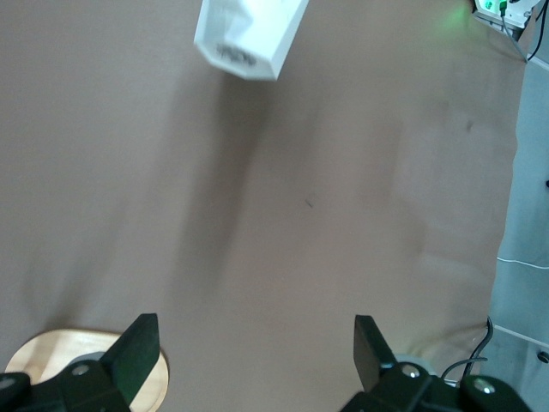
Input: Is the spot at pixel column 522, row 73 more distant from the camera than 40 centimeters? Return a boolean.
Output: true
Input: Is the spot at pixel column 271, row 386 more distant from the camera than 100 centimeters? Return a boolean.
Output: false
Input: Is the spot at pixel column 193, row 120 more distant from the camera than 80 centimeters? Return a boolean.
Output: false
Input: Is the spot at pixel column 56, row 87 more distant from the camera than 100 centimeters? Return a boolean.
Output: false
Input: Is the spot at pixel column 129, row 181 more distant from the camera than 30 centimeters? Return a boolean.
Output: true
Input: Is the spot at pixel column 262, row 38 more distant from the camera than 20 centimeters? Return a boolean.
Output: true
